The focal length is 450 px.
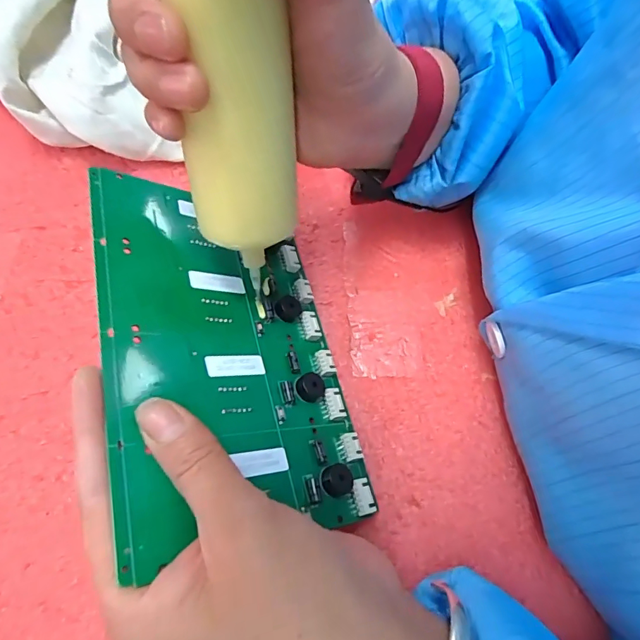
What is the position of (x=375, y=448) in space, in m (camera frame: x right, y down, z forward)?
(0.029, 0.066, 0.229)

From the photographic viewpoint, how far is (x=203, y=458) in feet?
0.512

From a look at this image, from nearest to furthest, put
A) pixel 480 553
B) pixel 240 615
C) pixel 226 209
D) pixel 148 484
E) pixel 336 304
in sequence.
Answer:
pixel 240 615
pixel 148 484
pixel 226 209
pixel 480 553
pixel 336 304

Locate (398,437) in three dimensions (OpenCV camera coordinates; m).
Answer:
(0.041, 0.061, 0.232)

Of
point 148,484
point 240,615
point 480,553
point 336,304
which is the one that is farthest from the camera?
point 336,304

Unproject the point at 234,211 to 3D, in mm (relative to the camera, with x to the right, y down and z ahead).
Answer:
(-36, -46, 188)

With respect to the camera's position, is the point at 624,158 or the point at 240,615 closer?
the point at 240,615

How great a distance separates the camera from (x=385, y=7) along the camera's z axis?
227 millimetres

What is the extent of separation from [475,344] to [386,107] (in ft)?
0.450

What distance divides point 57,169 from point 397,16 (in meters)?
0.237

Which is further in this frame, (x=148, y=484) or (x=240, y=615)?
(x=148, y=484)

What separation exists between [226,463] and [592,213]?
176 mm

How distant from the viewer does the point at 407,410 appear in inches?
9.35

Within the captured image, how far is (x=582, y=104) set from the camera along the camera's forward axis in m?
0.196

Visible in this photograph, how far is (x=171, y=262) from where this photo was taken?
0.708 feet

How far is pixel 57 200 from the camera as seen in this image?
0.293m

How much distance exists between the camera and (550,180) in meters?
0.211

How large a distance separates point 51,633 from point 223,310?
158mm

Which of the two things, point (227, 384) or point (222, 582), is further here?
point (227, 384)

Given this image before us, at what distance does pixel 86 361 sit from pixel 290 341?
0.115 metres

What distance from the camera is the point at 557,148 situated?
8.24 inches

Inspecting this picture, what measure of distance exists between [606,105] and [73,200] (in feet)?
0.991

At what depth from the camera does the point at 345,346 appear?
25.2 centimetres
